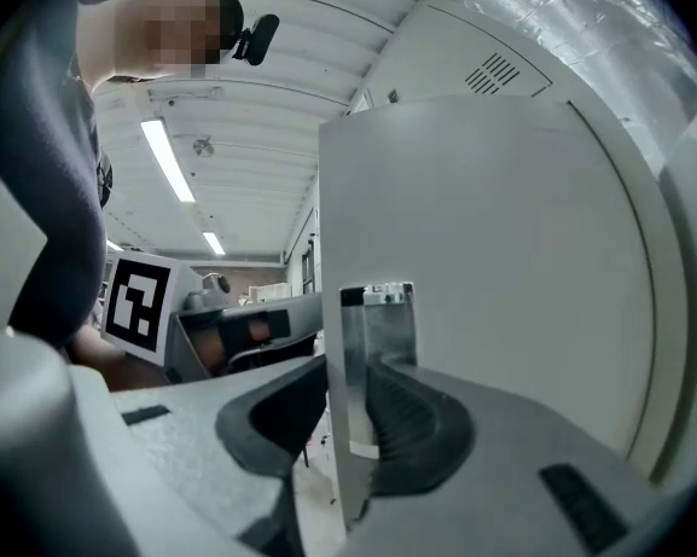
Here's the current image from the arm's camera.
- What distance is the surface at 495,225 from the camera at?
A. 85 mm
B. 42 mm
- A
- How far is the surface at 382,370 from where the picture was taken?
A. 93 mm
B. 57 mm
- A
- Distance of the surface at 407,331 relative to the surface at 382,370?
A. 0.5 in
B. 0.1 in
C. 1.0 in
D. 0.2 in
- C
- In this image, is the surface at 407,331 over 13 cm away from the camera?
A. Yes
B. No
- B
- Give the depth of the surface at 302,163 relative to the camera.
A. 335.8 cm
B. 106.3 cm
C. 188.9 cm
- C
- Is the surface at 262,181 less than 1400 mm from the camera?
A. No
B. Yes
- A
